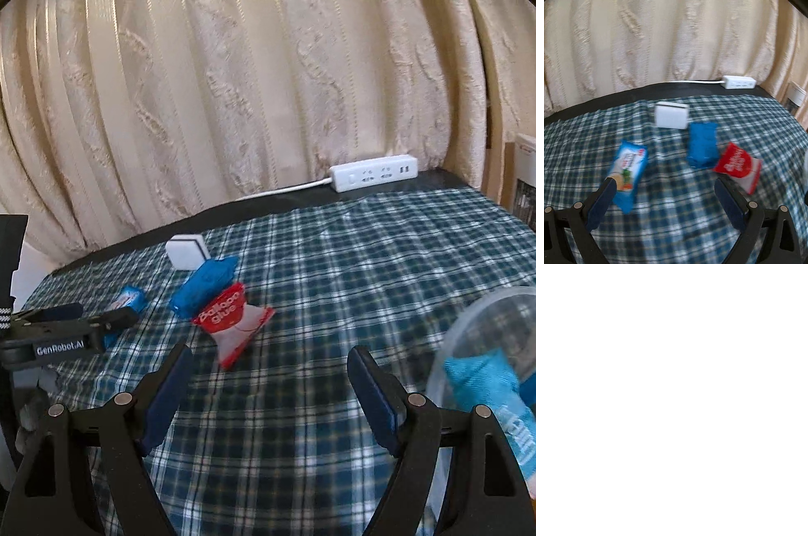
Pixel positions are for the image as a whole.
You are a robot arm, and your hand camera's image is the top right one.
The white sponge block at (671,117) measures 6.4 centimeters across.
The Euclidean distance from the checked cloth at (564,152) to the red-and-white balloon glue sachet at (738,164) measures 34.9 centimeters.
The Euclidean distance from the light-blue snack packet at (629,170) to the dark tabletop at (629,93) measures 27.2 centimeters.
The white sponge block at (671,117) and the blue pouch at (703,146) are 8.1 centimeters apart.
